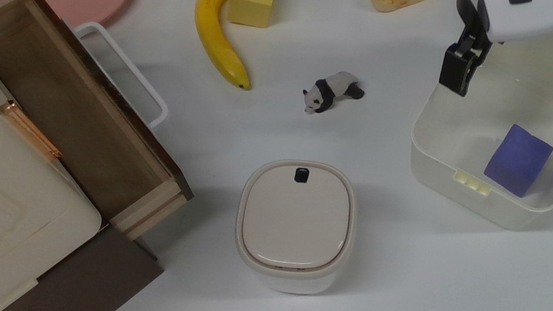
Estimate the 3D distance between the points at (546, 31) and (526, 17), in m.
0.023
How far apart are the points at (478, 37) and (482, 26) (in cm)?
2.0
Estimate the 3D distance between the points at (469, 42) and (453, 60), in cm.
2.6
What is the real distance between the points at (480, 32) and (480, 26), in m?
0.010
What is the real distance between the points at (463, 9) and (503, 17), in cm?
9.0
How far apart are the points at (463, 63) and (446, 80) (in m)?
0.048
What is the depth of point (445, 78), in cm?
72.8
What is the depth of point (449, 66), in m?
0.704
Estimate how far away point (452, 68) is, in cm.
70.4
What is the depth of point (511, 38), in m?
0.597
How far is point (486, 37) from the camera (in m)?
0.704
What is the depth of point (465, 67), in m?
0.694
